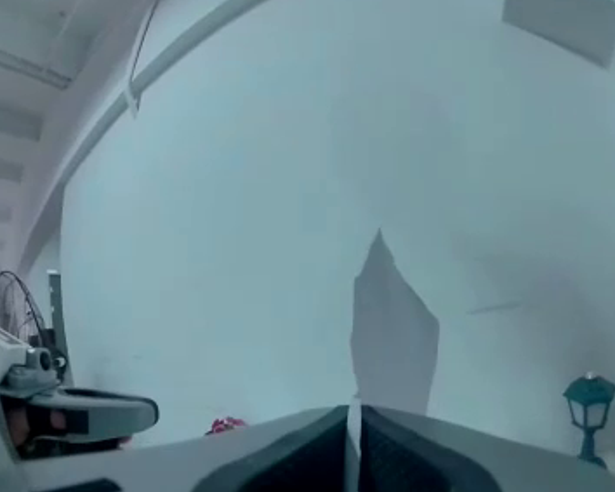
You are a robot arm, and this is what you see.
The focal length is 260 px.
Query: I want to know how far the surface at (435, 214) is from the surface at (223, 414). In centimeters, please.
Result: 68.5 centimetres.
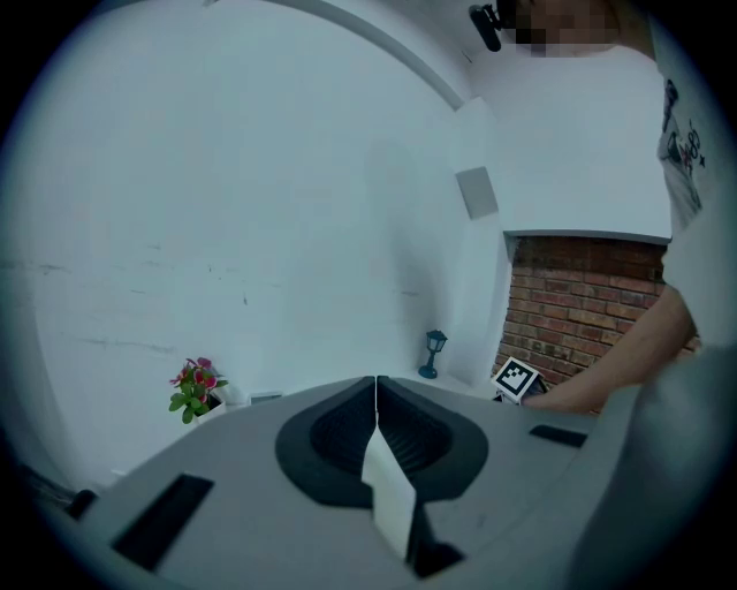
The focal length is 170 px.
Query: I want to know how far the surface at (297, 202) is from the surface at (342, 357). In centimeters, please.
Result: 42.2 centimetres.
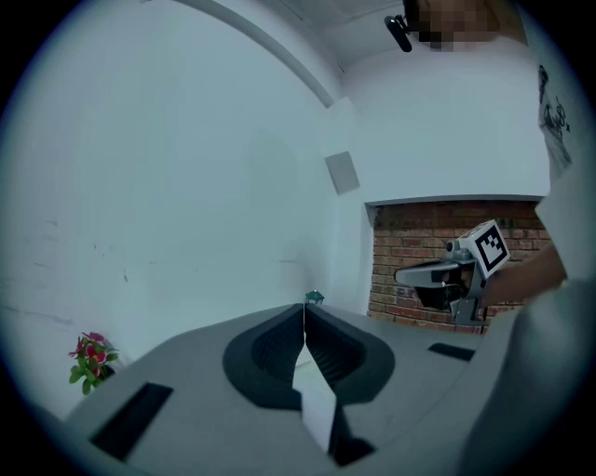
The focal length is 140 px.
Query: I want to know how far the surface at (222, 286) is from the surface at (389, 193). In centimeters, please.
Result: 87.1 centimetres.
